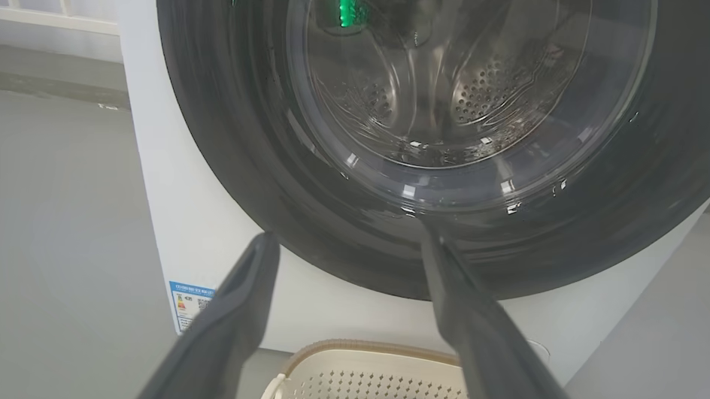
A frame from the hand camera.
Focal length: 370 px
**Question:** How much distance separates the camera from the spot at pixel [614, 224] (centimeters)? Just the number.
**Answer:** 33.7

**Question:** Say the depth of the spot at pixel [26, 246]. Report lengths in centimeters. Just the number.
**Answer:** 68.5

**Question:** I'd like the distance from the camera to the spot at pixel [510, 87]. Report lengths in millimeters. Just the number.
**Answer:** 357

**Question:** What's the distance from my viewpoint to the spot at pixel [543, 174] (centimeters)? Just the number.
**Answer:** 37.1

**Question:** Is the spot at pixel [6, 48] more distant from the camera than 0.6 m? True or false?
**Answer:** true

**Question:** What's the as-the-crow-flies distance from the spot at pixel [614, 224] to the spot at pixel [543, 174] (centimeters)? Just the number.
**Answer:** 7.8

